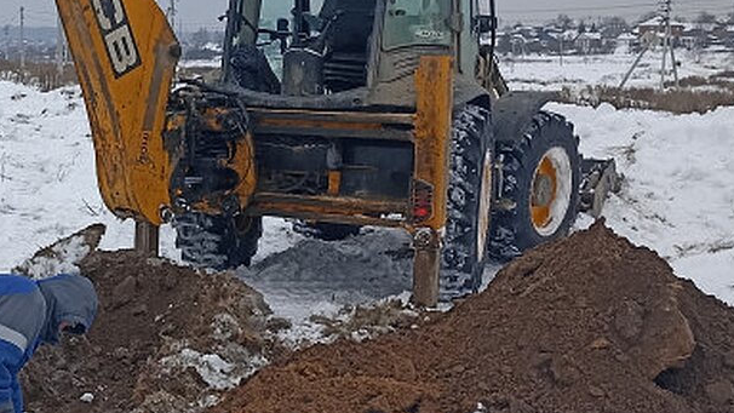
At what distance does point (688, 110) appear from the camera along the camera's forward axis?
2087 cm

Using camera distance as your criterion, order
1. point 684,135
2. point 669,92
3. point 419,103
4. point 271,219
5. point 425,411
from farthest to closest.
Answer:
point 669,92
point 684,135
point 271,219
point 419,103
point 425,411

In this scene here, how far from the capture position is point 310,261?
9477 millimetres

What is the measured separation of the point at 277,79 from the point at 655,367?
381 cm

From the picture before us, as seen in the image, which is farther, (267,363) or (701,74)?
(701,74)

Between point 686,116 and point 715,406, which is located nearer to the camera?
point 715,406

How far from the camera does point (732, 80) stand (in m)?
42.1

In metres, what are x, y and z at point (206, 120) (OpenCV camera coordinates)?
(-1.08, -0.58, 7.80)

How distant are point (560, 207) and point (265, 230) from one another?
8.67 feet

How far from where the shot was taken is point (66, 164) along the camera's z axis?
12936mm

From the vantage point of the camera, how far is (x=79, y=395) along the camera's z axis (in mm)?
6239

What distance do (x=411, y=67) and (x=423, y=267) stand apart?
138cm

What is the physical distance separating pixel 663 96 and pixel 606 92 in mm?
1670

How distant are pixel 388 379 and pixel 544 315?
93cm

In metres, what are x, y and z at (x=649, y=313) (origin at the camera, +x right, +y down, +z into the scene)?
(1.48, 0.56, 6.18)

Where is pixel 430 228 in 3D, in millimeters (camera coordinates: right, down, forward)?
(406, 141, 7508)

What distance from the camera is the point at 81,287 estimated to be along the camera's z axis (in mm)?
5072

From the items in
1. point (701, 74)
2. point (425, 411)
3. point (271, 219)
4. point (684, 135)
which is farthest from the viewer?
point (701, 74)

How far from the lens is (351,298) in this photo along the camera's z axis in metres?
8.43

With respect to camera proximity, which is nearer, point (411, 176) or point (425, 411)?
point (425, 411)

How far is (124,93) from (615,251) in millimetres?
3097

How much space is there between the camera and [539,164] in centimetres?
950

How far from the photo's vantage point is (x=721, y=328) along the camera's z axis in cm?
639
